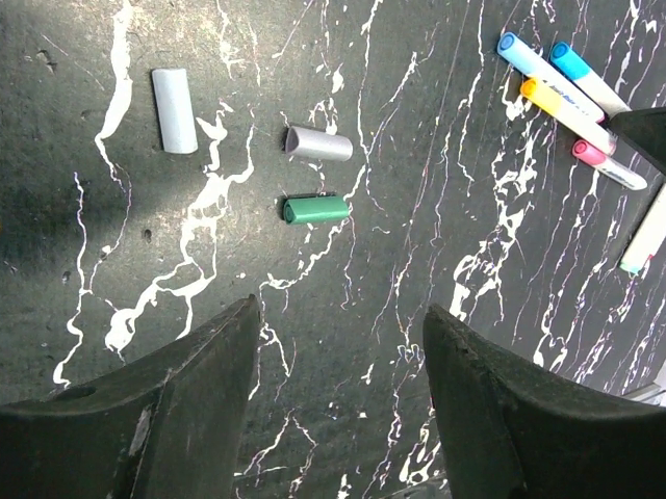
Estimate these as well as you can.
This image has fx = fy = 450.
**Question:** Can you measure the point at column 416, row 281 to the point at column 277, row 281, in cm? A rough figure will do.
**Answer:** I get 10 cm.

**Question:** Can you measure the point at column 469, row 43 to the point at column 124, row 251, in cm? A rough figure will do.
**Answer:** I get 20 cm.

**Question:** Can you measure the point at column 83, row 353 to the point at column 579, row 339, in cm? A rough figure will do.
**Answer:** I get 45 cm.

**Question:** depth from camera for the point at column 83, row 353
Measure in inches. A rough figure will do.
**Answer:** Estimated at 8 in.

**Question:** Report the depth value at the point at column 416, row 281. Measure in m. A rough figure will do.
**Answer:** 0.29 m.

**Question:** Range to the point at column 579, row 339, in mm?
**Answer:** It's roughly 460 mm from the lens.

